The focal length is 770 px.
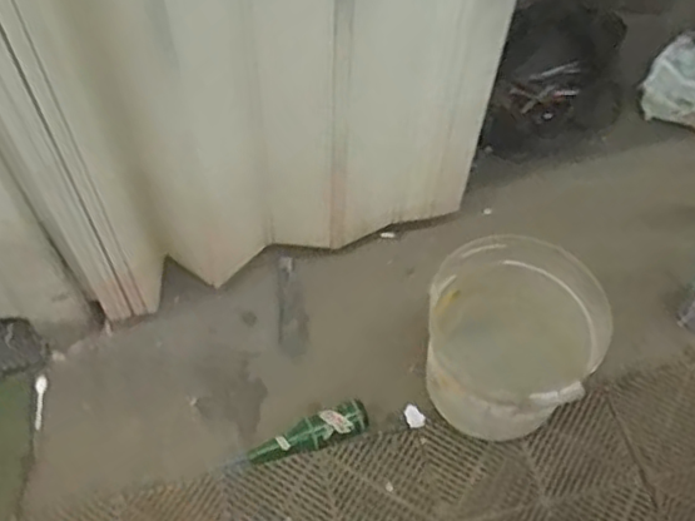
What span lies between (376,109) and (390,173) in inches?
7.57

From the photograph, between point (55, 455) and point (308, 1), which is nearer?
point (308, 1)

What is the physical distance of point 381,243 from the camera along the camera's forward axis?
5.780ft

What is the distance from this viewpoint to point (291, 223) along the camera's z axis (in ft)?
5.267

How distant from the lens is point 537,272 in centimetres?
146.6

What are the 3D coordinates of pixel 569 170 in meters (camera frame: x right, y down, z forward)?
(0.540, -0.219, 1.891)

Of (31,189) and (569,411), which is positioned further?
(569,411)

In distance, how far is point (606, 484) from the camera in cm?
153.7

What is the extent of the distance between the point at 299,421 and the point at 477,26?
81.2 centimetres

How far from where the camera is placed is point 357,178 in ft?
5.008

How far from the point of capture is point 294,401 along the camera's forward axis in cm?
160.6

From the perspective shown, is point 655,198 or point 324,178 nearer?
point 324,178

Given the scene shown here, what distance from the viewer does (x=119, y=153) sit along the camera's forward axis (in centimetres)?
137.2

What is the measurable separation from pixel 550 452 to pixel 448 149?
2.108ft

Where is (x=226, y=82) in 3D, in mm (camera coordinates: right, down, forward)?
(-213, -313, 1341)

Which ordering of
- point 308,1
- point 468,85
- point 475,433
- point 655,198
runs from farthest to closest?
1. point 655,198
2. point 475,433
3. point 468,85
4. point 308,1

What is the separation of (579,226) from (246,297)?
2.621ft

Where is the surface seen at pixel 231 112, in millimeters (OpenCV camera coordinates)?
(-210, -268, 1379)

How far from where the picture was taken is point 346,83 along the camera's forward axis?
130.5 cm

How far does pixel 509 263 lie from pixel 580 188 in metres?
0.481

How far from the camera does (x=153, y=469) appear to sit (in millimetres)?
1541

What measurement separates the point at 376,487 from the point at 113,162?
79.2 cm

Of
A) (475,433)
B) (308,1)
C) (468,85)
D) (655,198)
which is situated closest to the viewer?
(308,1)
